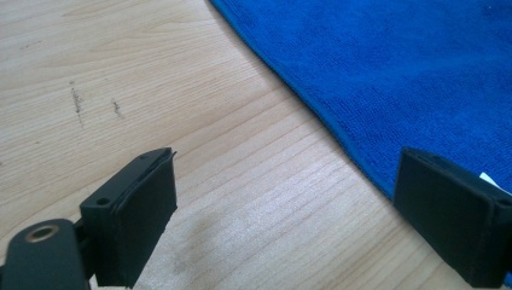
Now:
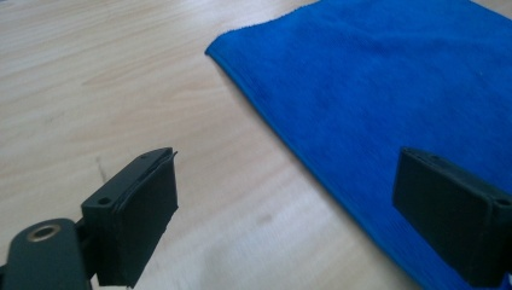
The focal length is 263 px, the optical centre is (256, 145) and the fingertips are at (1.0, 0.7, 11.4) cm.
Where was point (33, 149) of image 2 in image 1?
[5, 71]
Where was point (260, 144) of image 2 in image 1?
[244, 70]
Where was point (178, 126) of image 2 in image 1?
[158, 53]
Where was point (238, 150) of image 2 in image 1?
[219, 77]
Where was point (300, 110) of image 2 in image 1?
[287, 38]
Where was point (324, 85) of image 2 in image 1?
[314, 14]
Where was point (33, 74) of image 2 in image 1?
[12, 4]
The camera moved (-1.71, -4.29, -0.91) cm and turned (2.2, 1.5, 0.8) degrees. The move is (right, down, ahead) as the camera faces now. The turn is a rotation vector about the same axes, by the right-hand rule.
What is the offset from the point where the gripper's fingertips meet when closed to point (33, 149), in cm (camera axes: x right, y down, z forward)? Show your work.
Same point in image 1: (5, 71)
Lens distortion: small
Without the rotation = (5, 71) rotated by (-2.2, -1.5, -0.8) degrees = (-7, 84)
Disparity in y = 84 - 149 = -65 px
Pixels from centre = 84 - 145 = -61 px
Depth = (focal length * move down - pixels from centre * move ahead) / disparity = (263 * (-4.29) - (-61) * (-0.91)) / (-65) = (-1128.27 - 55.51) / (-65) = -1183.78 / (-65) = 18.2 cm
Right of the camera: about -15.6 cm
Down from the camera: about 0.3 cm
From the fingertips = (right, down, depth) - fingertips = (-15.6, 0.3, 18.2) - (1.0, 0.7, 11.4) = (-16.6, -0.4, 6.8) cm
Would closing now pinch that exact spot? no
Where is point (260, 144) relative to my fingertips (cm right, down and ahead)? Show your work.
Same point in image 1: (244, 70)
Lens distortion: small
Without the rotation = (244, 70) rotated by (-2.2, -1.5, -0.8) degrees = (236, 81)
Disparity in y = 81 - 144 = -63 px
Pixels from centre = 81 - 145 = -64 px
Depth = (focal length * move down - pixels from centre * move ahead) / disparity = (263 * (-4.29) - (-64) * (-0.91)) / (-63) = (-1128.27 - 58.24) / (-63) = -1186.51 / (-63) = 18.8 cm
Right of the camera = (x - centre x) * depth / focal length = (260 - 256) * 18.8 / 263 = 0.3 cm
Down from the camera = (y - centre y) * depth / focal length = (144 - 145) * 18.8 / 263 = -0.1 cm
From the fingertips = (right, down, depth) - fingertips = (0.3, -0.1, 18.8) - (1.0, 0.7, 11.4) = (-0.7, -0.8, 7.4) cm
Would closing now pinch that exact spot? no
